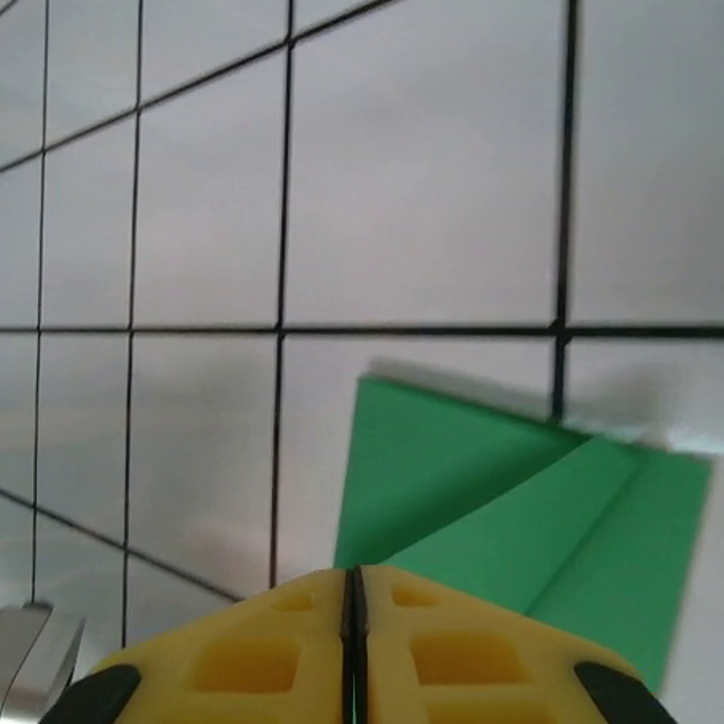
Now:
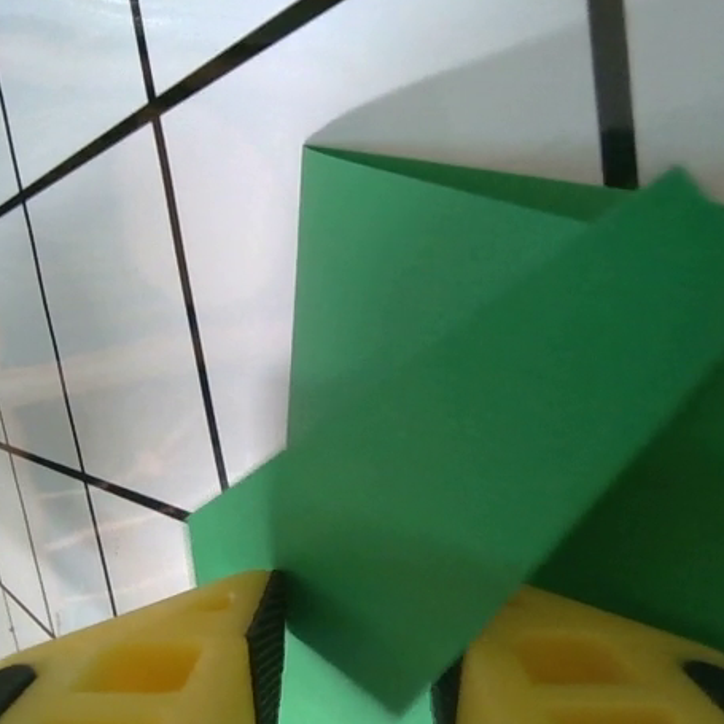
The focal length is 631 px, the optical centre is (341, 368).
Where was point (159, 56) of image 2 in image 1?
[290, 307]
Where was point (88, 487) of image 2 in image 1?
[128, 558]
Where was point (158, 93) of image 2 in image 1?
[284, 327]
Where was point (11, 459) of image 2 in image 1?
[35, 517]
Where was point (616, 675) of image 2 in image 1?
on the gripper
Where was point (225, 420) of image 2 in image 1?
[283, 535]
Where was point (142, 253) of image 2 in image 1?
[240, 411]
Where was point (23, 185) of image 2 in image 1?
[134, 326]
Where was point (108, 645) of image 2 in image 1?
on the gripper
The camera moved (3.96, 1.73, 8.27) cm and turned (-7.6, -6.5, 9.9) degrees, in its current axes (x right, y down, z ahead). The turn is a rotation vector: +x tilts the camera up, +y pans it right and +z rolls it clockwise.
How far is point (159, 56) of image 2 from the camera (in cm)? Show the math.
Match in image 1: (290, 307)
Lens distortion: small
Corrected for the turn = (290, 307) rotated by (7.6, 6.5, -9.9) degrees = (344, 225)
Parallax in x = 344 - 159 = 185 px
Pixels from centre = 344 - 341 = 3 px
Depth = (focal length * move right - pixels from centre * move ahead) / parallax = (631 * 3.96 - 3 * 8.27) / 185 = (2498.76 - 24.81) / 185 = 2473.95 / 185 = 13.4 cm
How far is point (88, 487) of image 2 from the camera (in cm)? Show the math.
Match in image 1: (128, 558)
Lens distortion: small
Corrected for the turn = (128, 558) rotated by (7.6, 6.5, -9.9) degrees = (237, 492)
Parallax in x = 237 - 88 = 149 px
Pixels from centre = 237 - 341 = -104 px
Depth = (focal length * move right - pixels from centre * move ahead) / parallax = (631 * 3.96 - (-104) * 8.27) / 149 = (2498.76 - (-860.08)) / 149 = 3358.84 / 149 = 22.5 cm
